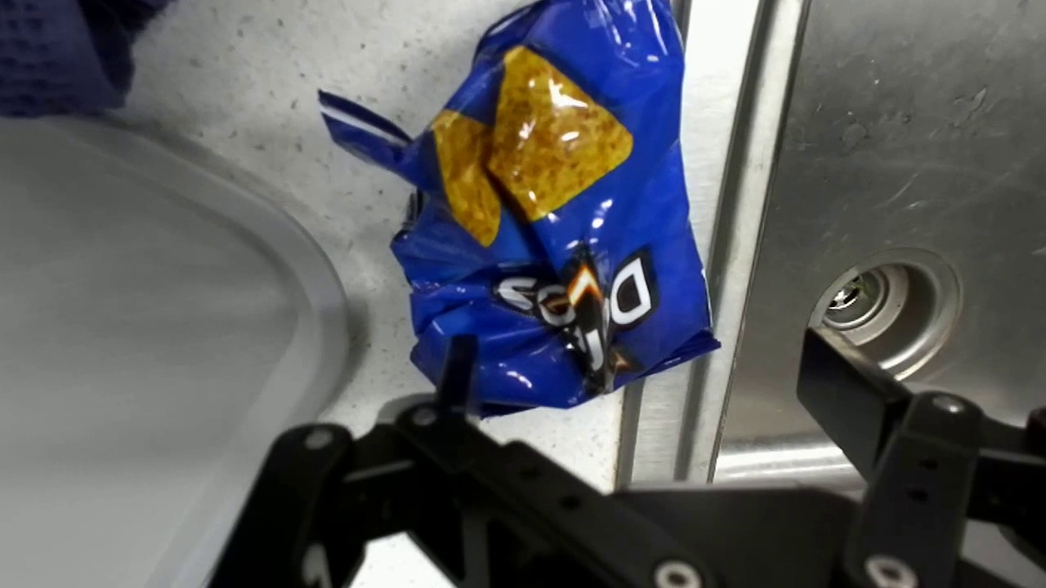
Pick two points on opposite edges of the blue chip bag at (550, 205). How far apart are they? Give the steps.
Actual size ≈ 9.4 cm
Endpoints: (398, 261), (682, 157)
Size in the image = √((682 - 398)² + (261 - 157)²) = 302 px
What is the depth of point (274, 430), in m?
0.23
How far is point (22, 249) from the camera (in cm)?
20.0
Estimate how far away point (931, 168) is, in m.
0.38
